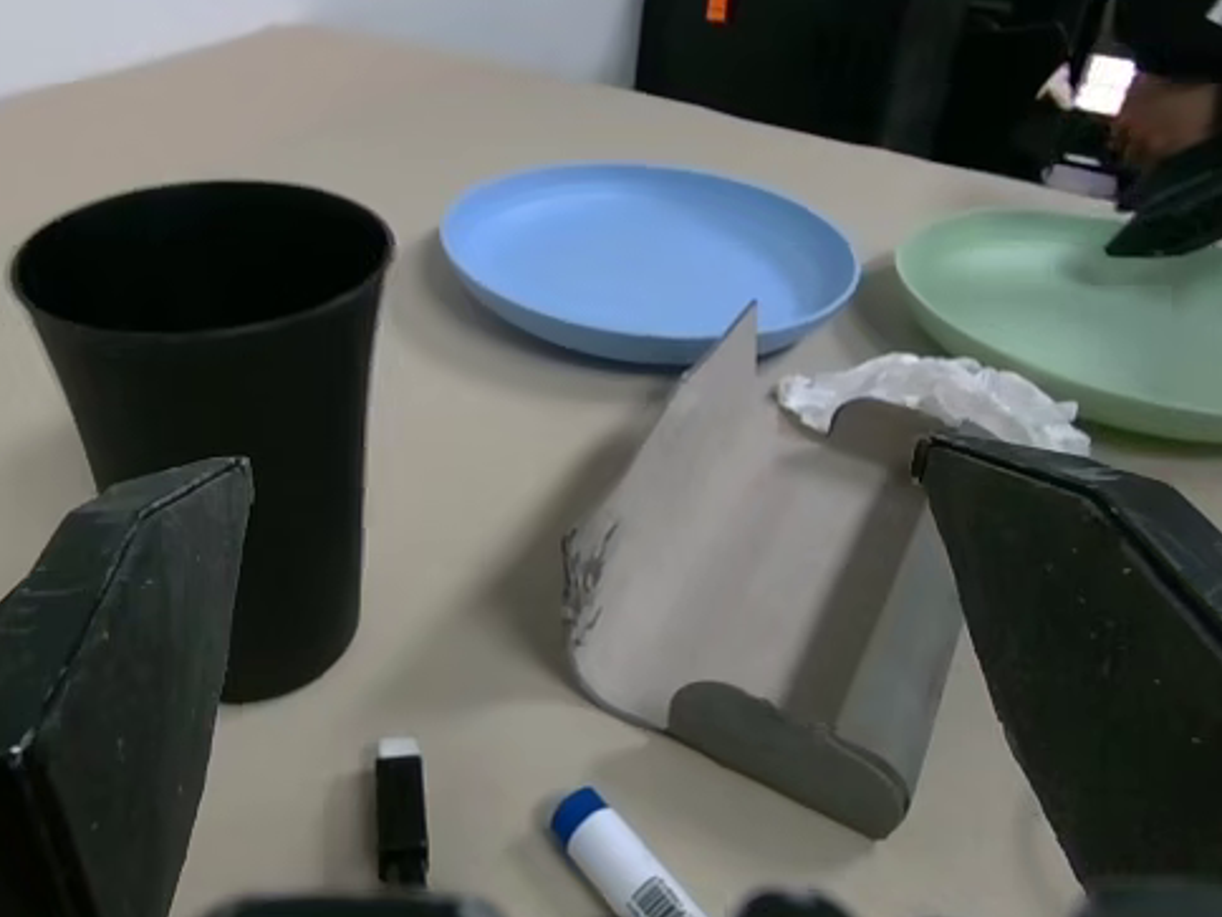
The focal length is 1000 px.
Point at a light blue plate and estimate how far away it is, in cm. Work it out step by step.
Pixel: (632, 263)
Edges: (443, 239), (852, 290)
Size in the image = sqrt((852 - 443)**2 + (290 - 239)**2) = 412 px
Real size ~ 17.9 cm
Distance = focal length * real size / size in the image = 1000 * 17.9 / 412 = 43.4 cm
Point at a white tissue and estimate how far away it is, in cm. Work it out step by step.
Pixel: (953, 390)
Edges: (778, 385), (1075, 411)
Size in the image = sqrt((1075 - 778)**2 + (411 - 385)**2) = 298 px
Real size ~ 10.4 cm
Distance = focal length * real size / size in the image = 1000 * 10.4 / 298 = 34.9 cm
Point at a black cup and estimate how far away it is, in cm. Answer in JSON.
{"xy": [200, 347], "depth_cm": 19.0}
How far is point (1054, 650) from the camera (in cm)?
8.0
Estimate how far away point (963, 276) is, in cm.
48.6
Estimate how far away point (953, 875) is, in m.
0.232
